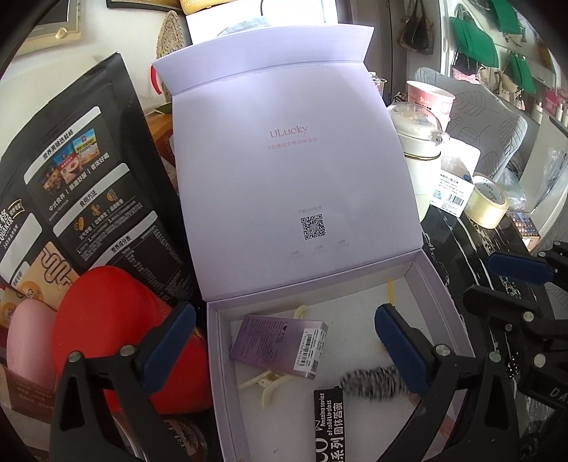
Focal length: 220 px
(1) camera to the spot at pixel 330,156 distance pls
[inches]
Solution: 7.2 in.
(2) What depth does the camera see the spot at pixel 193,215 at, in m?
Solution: 0.182 m.
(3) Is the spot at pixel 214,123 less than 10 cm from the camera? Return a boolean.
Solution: False
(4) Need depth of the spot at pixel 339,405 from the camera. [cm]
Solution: 14.4 cm.
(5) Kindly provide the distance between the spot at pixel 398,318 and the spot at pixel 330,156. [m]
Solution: 0.147 m.
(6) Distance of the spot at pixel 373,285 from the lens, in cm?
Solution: 22.7 cm.
